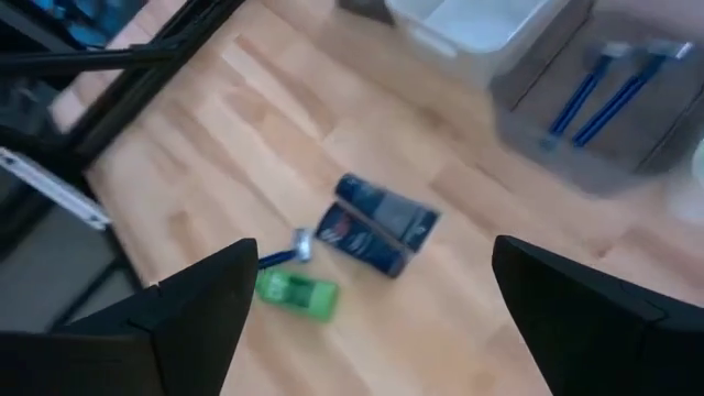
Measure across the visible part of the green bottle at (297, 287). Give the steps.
Physical size ~ 3.4 cm
Endpoints: (291, 309), (301, 274)
Size in pixels = sqrt((301 - 291)**2 + (309 - 274)**2) = 36 px
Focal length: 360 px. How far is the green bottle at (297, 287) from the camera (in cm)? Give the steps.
Distance = focal length * physical size / size in pixels = 360 * 3.4 / 36 = 34.0 cm
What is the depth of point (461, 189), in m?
0.352
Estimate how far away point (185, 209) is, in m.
0.458
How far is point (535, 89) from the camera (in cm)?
35.5
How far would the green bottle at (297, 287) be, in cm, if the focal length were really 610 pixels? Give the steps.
Distance = focal length * physical size / size in pixels = 610 * 3.4 / 36 = 57.6 cm
